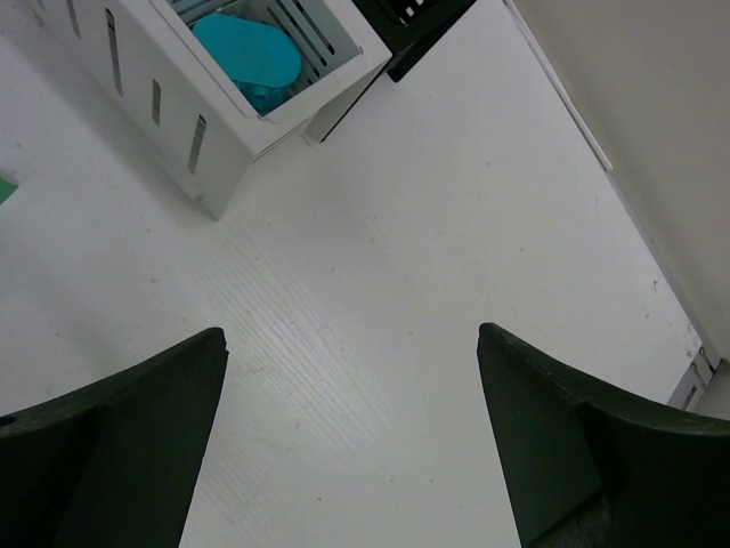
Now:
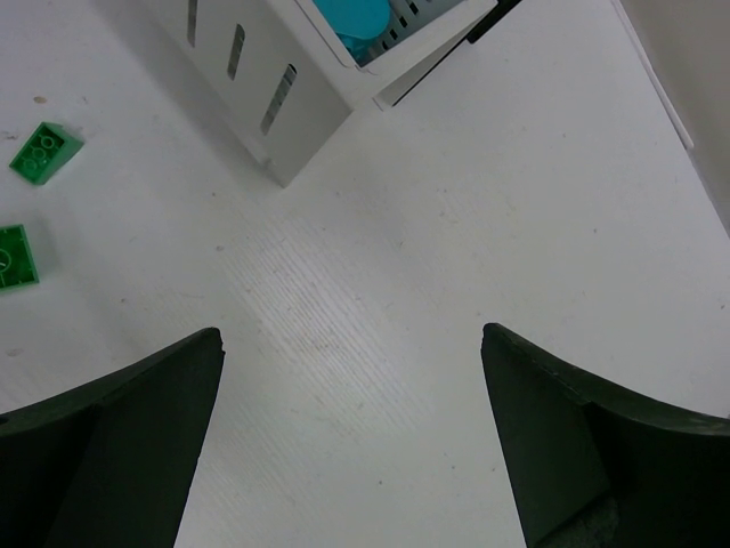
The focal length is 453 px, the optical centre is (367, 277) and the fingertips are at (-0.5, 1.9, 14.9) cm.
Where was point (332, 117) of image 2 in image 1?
[240, 161]
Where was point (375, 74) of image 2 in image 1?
[275, 122]
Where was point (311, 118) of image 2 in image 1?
[225, 161]
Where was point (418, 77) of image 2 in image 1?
[338, 115]
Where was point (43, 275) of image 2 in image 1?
out of view
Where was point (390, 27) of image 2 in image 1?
[305, 76]
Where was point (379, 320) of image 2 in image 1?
[313, 342]
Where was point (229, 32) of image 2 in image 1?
[148, 85]
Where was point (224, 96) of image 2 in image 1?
[154, 140]
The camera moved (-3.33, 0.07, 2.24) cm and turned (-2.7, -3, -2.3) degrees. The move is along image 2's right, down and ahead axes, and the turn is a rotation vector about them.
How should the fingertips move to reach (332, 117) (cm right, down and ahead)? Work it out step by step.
In image 1: (240, 161)
Lens distortion: small
Corrected for the turn = (240, 161) rotated by (2.7, 3, 2.3) degrees = (269, 135)
Shift in x = 269 - 332 = -63 px
Pixels from centre = 269 - 367 = -98 px
Depth = (focal length * move right - pixels from centre * move ahead) / shift = (453 * (-3.33) - (-98) * 2.24) / (-63) = (-1508.49 - (-219.52)) / (-63) = -1288.97 / (-63) = 20.5 cm
Right of the camera = (x - centre x) * depth / focal length = (332 - 367) * 20.5 / 453 = -1.6 cm
Down from the camera = (y - centre y) * depth / focal length = (117 - 277) * 20.5 / 453 = -7.2 cm
Offset = (right, down, depth) - fingertips = (-1.6, -7.2, 20.5) - (-0.5, 1.9, 14.9) = (-1.1, -9.1, 5.6) cm
Between the fingers? no
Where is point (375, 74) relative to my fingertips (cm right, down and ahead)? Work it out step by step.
In image 1: (275, 122)
Lens distortion: small
Corrected for the turn = (275, 122) rotated by (2.7, 3, 2.3) degrees = (305, 96)
Shift in x = 305 - 375 = -70 px
Pixels from centre = 305 - 367 = -62 px
Depth = (focal length * move right - pixels from centre * move ahead) / shift = (453 * (-3.33) - (-62) * 2.24) / (-70) = (-1508.49 - (-138.88)) / (-70) = -1369.61 / (-70) = 19.6 cm
Right of the camera = (x - centre x) * depth / focal length = (375 - 367) * 19.6 / 453 = 0.3 cm
Down from the camera = (y - centre y) * depth / focal length = (74 - 277) * 19.6 / 453 = -8.8 cm
Offset = (right, down, depth) - fingertips = (0.3, -8.8, 19.6) - (-0.5, 1.9, 14.9) = (0.8, -10.7, 4.7) cm
Between the fingers? no
